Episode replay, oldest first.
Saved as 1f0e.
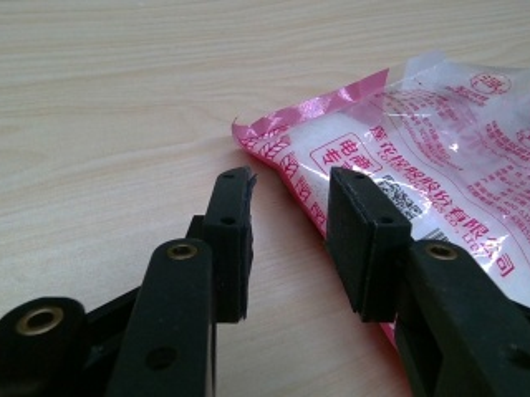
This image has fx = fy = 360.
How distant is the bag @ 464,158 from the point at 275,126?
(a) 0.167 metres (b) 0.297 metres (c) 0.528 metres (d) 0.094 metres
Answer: d
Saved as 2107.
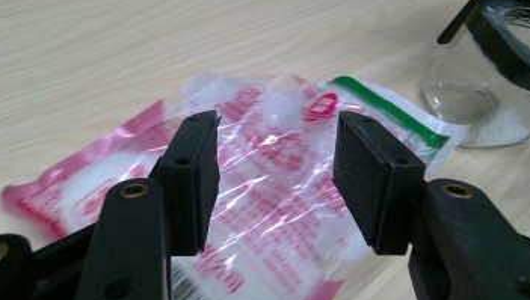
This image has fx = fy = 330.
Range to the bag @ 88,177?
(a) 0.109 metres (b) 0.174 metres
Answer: b
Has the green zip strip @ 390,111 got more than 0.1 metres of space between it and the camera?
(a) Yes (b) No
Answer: a
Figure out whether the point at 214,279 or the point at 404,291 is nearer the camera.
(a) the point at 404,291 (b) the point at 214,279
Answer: b
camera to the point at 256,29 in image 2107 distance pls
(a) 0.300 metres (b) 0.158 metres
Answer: a
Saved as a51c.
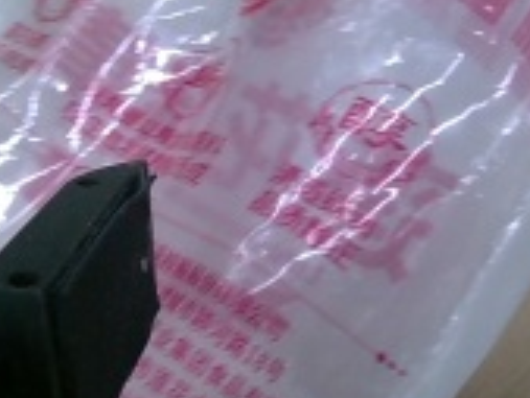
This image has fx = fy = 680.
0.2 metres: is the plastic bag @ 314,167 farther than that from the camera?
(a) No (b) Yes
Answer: a
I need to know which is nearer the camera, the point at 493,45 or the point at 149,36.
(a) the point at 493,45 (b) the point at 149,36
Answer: a
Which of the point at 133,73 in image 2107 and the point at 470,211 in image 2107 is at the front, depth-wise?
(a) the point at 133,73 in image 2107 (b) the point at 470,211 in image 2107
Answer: b
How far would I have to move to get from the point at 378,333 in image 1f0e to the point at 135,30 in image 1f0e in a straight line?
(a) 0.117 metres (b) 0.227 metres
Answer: b
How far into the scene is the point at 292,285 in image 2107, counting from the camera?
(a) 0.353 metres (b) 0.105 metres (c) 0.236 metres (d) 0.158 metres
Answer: d
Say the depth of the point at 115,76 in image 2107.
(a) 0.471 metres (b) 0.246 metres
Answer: b
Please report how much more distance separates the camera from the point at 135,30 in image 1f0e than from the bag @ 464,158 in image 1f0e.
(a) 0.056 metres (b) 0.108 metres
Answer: a
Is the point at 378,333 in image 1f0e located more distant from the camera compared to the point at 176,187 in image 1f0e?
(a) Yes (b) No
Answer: b
